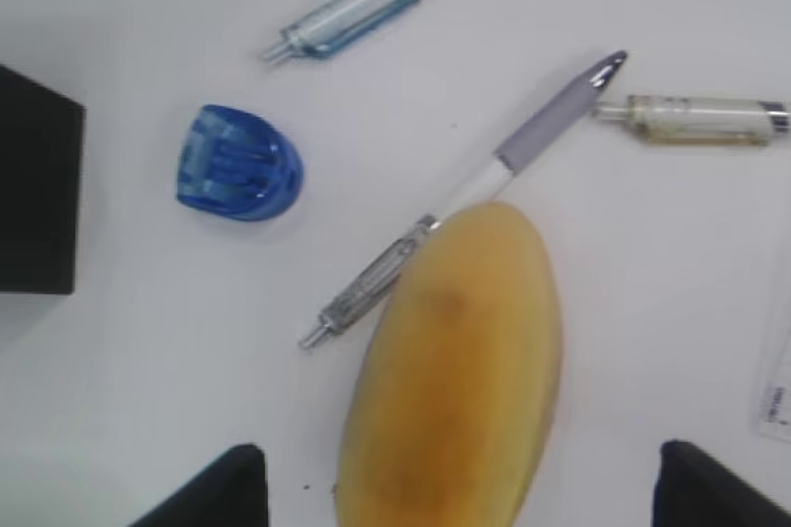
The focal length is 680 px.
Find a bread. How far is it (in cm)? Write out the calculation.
Pixel: (447, 405)
Opposite edges: (359, 377), (546, 436)
Apparent size = √((546 − 359)² + (436 − 377)²) = 196 px
Physical size ≈ 5.7 cm
Distance from the camera = focal length × physical size / apparent size = 680 × 5.7 / 196 = 19.8 cm
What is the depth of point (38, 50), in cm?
26.0
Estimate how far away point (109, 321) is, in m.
0.257
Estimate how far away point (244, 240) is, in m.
0.252
